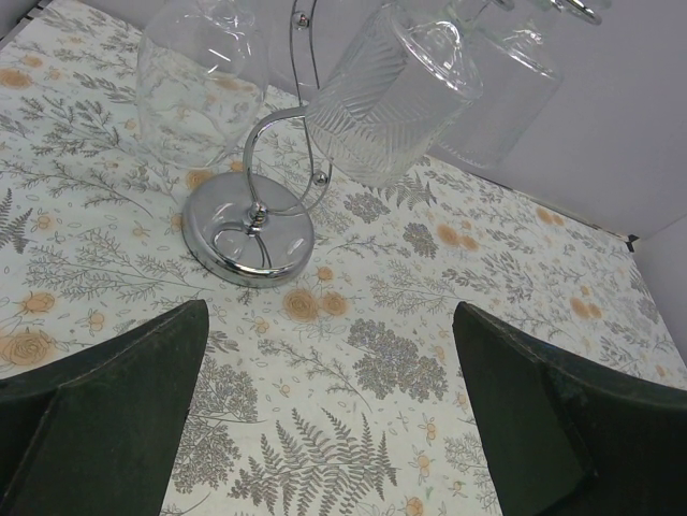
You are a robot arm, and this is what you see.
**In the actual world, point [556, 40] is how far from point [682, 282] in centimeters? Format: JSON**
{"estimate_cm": 57.4}

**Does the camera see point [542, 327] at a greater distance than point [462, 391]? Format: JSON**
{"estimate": true}

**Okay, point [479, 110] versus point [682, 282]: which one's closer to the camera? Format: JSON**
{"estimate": "point [479, 110]"}

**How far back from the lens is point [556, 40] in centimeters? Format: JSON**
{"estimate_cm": 60.0}

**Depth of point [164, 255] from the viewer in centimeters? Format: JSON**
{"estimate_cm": 41.4}

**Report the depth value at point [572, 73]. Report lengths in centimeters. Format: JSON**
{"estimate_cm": 64.0}

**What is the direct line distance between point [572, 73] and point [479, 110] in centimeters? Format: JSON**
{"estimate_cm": 49.0}

